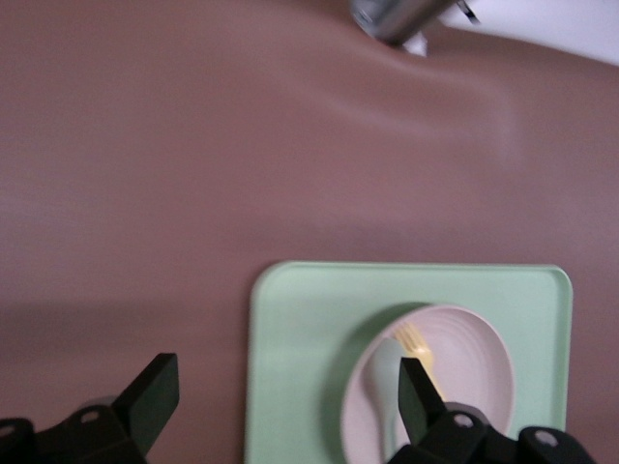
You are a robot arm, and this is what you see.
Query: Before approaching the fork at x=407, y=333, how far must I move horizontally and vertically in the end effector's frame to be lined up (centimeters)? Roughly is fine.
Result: Right 10 centimeters, down 4 centimeters.
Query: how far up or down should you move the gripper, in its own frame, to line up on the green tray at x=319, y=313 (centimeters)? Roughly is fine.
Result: Down 2 centimeters.
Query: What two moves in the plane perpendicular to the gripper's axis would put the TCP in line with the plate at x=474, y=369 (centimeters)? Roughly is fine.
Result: Right 18 centimeters, down 9 centimeters.
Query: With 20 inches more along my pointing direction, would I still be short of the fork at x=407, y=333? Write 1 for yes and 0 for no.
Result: 0
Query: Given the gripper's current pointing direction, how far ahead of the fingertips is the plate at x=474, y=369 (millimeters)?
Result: ~211 millimeters.
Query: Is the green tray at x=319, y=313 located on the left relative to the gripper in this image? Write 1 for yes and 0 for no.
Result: 0
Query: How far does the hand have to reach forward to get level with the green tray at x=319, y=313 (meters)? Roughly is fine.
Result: ~0.17 meters.
